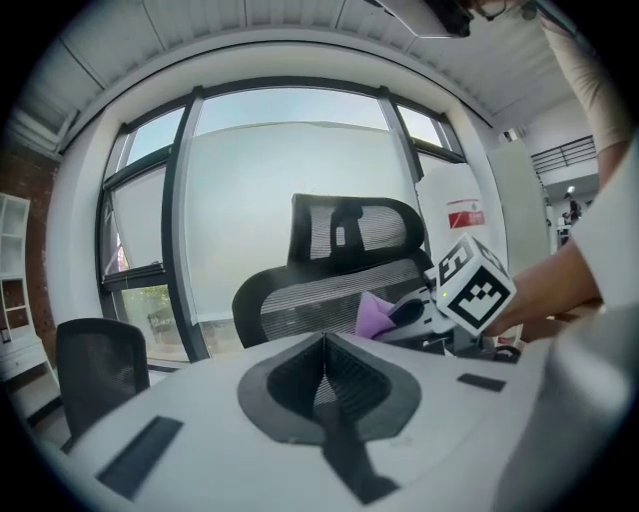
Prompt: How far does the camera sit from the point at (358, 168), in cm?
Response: 94.8 cm

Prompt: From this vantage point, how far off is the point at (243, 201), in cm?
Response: 82.4 cm

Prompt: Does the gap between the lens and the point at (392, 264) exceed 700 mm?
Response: No

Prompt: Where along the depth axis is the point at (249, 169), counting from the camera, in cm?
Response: 82.6 cm

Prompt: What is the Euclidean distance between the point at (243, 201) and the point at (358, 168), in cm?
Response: 79.4 cm

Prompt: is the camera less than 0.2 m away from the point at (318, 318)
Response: No

